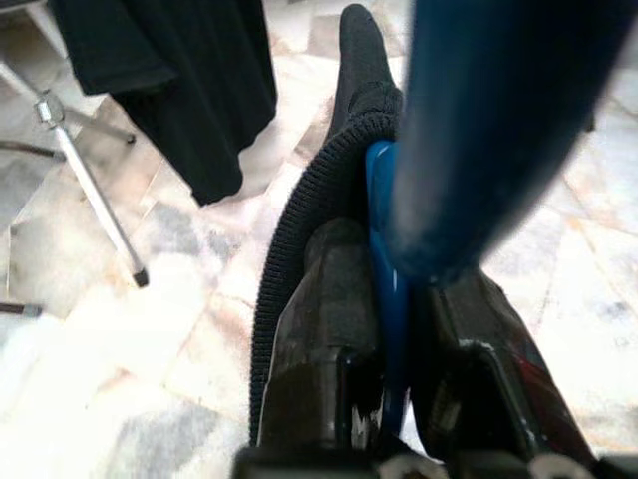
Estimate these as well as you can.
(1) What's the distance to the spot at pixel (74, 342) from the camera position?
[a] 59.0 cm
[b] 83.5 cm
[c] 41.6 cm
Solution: [b] 83.5 cm
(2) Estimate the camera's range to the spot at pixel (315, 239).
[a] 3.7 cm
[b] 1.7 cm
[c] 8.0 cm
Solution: [c] 8.0 cm
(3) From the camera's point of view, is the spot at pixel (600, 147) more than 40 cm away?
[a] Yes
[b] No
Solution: [a] Yes
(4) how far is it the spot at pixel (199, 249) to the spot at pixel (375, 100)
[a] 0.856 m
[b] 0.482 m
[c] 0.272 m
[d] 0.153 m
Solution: [a] 0.856 m
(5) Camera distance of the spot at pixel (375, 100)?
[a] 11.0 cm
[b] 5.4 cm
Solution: [a] 11.0 cm
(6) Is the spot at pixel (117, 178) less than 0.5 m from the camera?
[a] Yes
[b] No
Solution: [b] No
